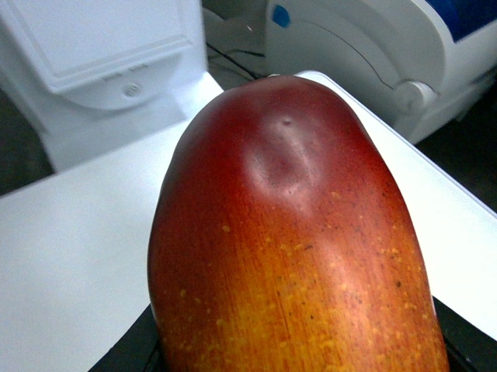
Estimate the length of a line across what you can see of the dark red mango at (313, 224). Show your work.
Real span ≈ 5.8 cm
Opposite edges: (153, 224), (411, 224)
Span in pixels = 411 - 153 = 258 px
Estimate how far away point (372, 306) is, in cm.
5.6
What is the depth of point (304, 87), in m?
0.079
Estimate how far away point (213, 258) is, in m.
0.061
